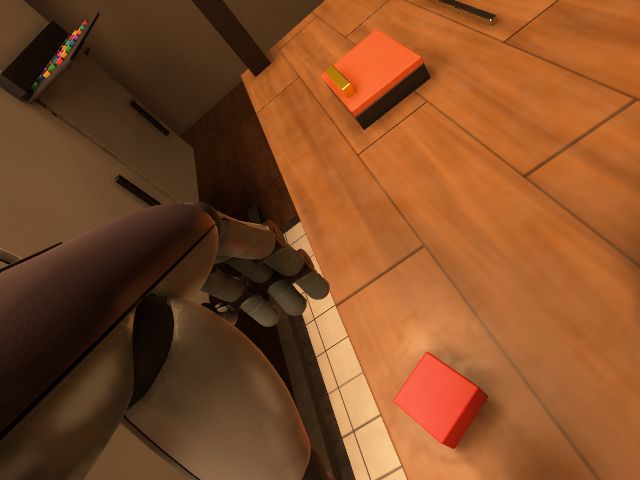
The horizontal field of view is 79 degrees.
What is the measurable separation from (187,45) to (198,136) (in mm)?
713

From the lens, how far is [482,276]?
1.191 ft

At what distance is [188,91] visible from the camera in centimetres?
337.2

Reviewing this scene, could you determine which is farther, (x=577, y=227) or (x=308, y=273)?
(x=577, y=227)

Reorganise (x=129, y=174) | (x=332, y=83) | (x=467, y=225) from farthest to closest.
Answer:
(x=129, y=174), (x=332, y=83), (x=467, y=225)

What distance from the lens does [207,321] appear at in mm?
84

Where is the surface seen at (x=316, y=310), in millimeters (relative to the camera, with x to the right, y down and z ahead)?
(-14, 283, 1560)

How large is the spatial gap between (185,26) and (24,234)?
9.533 feet

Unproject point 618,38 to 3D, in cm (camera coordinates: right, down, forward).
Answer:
(32.1, -21.7, 41.8)

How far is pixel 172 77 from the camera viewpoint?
3.266 meters

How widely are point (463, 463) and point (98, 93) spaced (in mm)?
1535

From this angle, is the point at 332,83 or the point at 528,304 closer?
the point at 528,304

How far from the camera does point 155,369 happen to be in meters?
0.076

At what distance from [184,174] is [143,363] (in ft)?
5.180

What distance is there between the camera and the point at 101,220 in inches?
37.33

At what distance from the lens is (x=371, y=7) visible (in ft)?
2.610

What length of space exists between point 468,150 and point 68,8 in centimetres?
343.2

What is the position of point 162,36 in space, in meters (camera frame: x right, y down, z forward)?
(-1.240, -1.602, 3.059)

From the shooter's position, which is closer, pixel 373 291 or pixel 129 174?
pixel 373 291

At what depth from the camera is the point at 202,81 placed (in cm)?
335.3

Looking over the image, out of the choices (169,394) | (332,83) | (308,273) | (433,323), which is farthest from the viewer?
(332,83)

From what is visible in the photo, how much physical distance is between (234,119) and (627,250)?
10.117 feet

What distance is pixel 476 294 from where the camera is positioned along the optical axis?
357 mm
